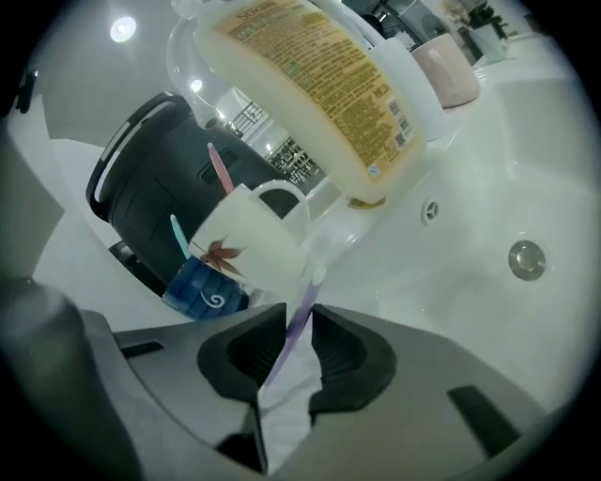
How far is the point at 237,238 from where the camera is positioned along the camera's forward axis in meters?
0.094

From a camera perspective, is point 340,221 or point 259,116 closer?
point 340,221

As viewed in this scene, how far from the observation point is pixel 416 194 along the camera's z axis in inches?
3.99

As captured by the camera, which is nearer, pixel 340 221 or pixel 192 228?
pixel 340 221

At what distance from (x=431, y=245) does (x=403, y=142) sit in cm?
10.1

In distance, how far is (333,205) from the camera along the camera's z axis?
0.172 metres

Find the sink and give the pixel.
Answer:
[470, 188]

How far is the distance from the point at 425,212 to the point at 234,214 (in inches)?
6.38

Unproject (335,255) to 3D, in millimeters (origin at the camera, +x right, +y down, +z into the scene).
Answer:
(32, 17, 123)

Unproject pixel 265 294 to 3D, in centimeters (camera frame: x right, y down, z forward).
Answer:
(-4.0, 6.9, 15.9)

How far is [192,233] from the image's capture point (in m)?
0.334

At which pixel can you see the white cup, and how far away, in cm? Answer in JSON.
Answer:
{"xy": [245, 252], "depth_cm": 9.9}

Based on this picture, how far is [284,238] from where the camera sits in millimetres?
118

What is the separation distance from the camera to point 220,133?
34.4 centimetres

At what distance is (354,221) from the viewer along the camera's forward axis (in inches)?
5.14

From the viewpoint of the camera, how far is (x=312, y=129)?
0.093 metres

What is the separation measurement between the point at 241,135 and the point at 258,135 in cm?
63.4

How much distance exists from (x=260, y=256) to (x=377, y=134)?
0.420ft

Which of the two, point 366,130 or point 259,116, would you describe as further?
point 259,116
